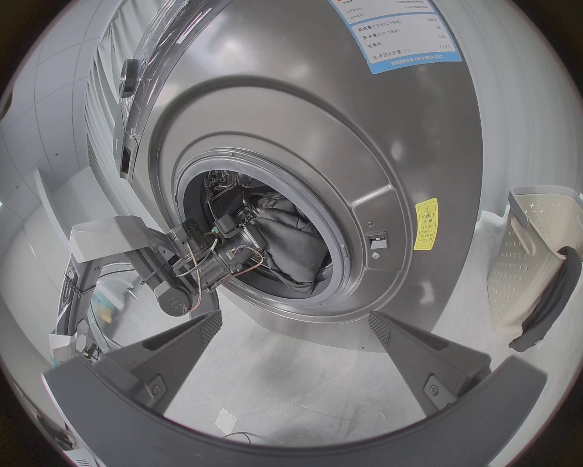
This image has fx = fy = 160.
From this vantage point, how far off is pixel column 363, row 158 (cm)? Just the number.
10.6
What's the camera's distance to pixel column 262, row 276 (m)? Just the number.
0.397
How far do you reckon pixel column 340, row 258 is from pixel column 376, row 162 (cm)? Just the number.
11.3
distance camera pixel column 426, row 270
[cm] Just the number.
13.9
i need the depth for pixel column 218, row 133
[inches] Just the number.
5.5
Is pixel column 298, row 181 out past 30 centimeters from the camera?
No.
